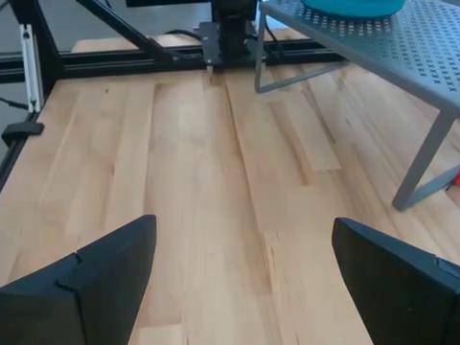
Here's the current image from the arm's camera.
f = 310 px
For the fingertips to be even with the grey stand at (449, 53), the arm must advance 26.9cm.
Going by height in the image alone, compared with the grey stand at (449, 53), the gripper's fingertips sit lower.
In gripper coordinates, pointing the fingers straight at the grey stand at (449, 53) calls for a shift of 24.2cm right and 6.2cm up.
